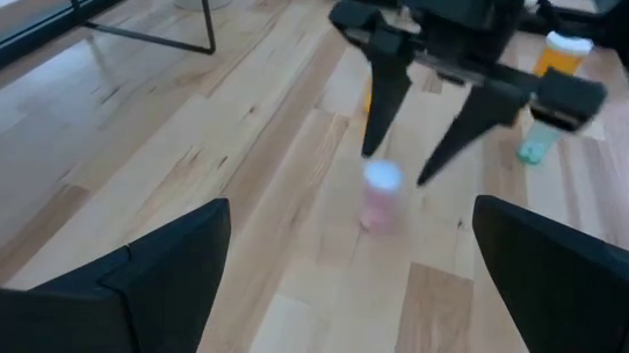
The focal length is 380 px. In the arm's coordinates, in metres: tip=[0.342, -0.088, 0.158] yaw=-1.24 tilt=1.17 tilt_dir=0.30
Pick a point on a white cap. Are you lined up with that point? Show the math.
White cap: pixel (577, 47)
Going straight down, the gripper lands: below the picture
Gap right in the picture ≈ 0.281 m
Gap up in the picture ≈ 0.308 m
Picture right, in the arm's axes = (cos(yaw), sin(yaw)) = (cos(-1.24), sin(-1.24)) = (0.325, -0.946)
Picture up, in the arm's axes = (-sin(yaw), cos(yaw)) = (0.946, 0.325)
Move = gap right × picture right + gap up × picture up = 0.281 × (0.325, -0.946) + 0.308 × (0.946, 0.325) = (0.383, -0.166) m
Target = tip + move = (0.342, -0.088) + (0.383, -0.166) = (0.725, -0.254) m
Distance to move = √(0.383² + (-0.166)²) = 0.417 m
Lined up (within 0.02 m)? 0.417 ≥ 0.02, so no
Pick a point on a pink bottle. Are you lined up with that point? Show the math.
Pink bottle: pixel (384, 178)
Going straight down, the gripper lands: below the picture
Gap right in the picture ≈ 0.047 m
Gap up in the picture ≈ 0.114 m
Picture right, in the arm's axes = (cos(yaw), sin(yaw)) = (cos(-1.24), sin(-1.24)) = (0.325, -0.946)
Picture up, in the arm's axes = (-sin(yaw), cos(yaw)) = (0.946, 0.325)
Move = gap right × picture right + gap up × picture up = 0.047 × (0.325, -0.946) + 0.114 × (0.946, 0.325) = (0.123, -0.007) m
Target = tip + move = (0.342, -0.088) + (0.123, -0.007) = (0.465, -0.095) m
Distance to move = √(0.123² + (-0.007)²) = 0.123 m
Lined up (within 0.02 m)? 0.123 ≥ 0.02, so no
